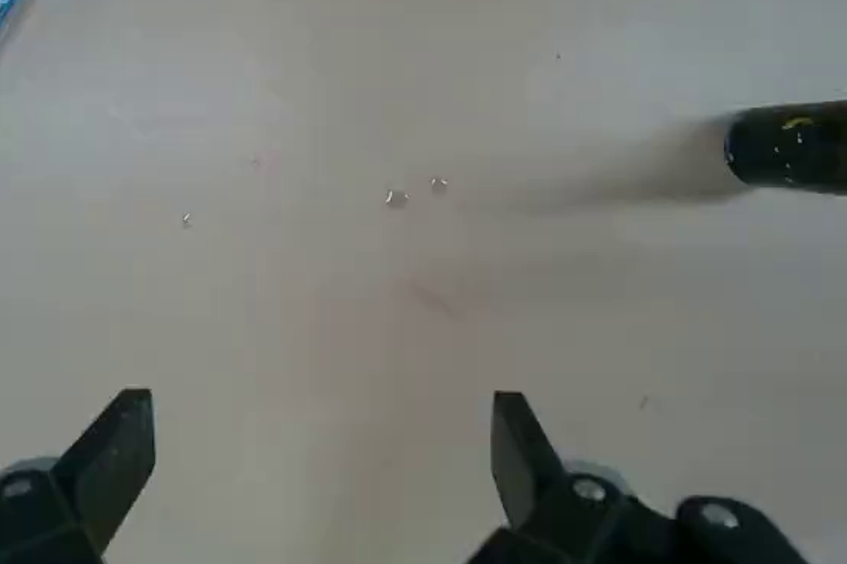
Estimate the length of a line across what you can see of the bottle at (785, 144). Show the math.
Real size ≈ 7.8 cm
Endpoints: (785, 106), (785, 186)
Size in pixels = 186 - 106 = 80 px
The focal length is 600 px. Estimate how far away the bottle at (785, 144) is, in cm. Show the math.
Depth = focal length * real size / size in pixels = 600 * 7.8 / 80 = 58.5 cm
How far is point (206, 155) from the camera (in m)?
0.634
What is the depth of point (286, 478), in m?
0.674
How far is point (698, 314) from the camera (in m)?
0.661
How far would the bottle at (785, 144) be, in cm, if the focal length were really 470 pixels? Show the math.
Depth = focal length * real size / size in pixels = 470 * 7.8 / 80 = 45.8 cm
